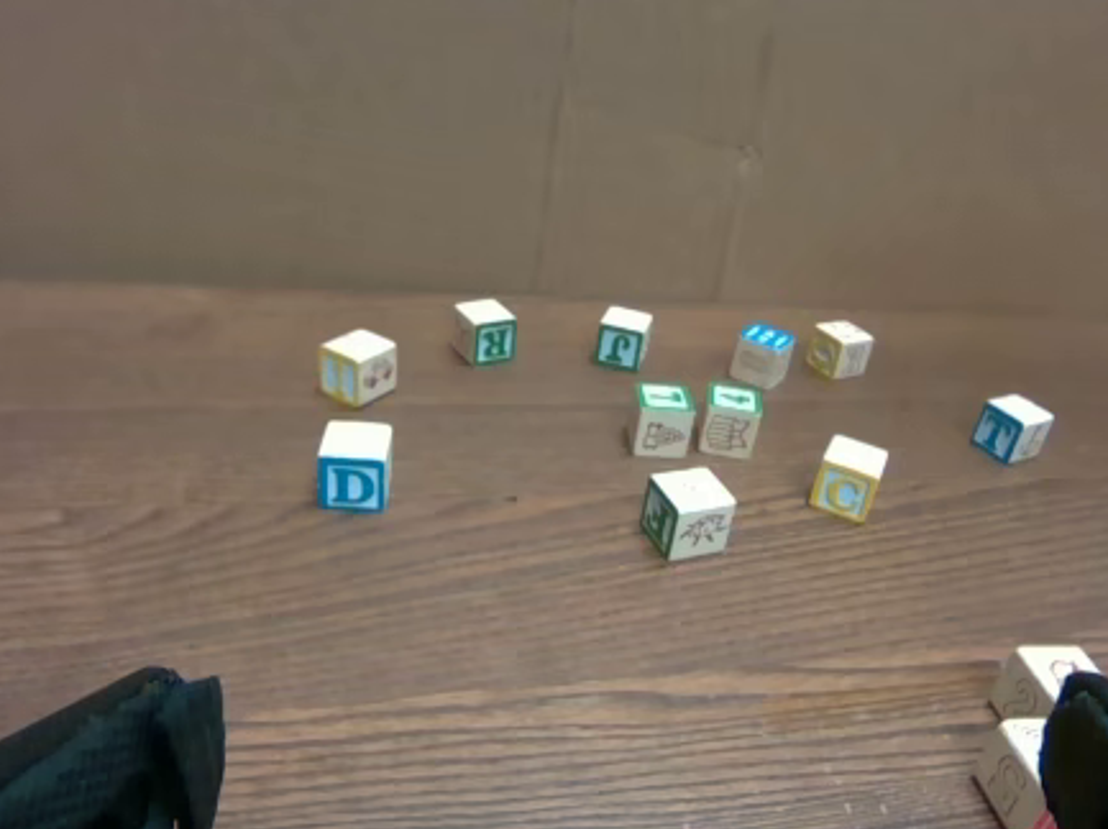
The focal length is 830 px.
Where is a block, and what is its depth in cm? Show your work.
Location: (687, 520)
Edge pixels: (643, 514), (733, 514)
Span in the image = 733 - 643 = 90 px
Actual span ≈ 4.2 cm
Depth = focal length · actual span / span in the image = 830 · 4.2 / 90 = 38.7 cm
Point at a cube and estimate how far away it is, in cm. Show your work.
Location: (1012, 431)
Edge pixels: (984, 415), (1043, 445)
Span in the image = √((1043 - 984)² + (445 - 415)²) = 66 px
Actual span ≈ 4.0 cm
Depth = focal length · actual span / span in the image = 830 · 4.0 / 66 = 50.3 cm
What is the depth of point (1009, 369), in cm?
64.0
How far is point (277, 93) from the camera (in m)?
0.530
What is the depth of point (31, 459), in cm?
38.3
